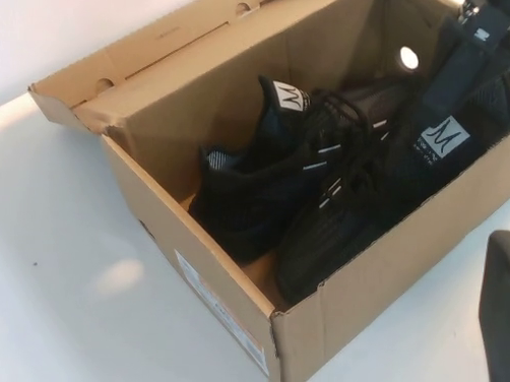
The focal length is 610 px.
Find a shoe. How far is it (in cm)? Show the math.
Pixel: (371, 194)
Edges: (276, 266), (506, 81)
Span in the image = sqrt((506 - 276)^2 + (266 - 81)^2) = 295 px
Physical span ≈ 23.6 cm
Depth = focal length * physical span / span in the image = 610 * 23.6 / 295 = 48.8 cm
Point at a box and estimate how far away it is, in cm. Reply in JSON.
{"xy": [321, 16], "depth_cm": 58.5}
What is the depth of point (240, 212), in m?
0.511
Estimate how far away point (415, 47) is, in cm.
64.1
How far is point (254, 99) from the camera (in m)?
0.578
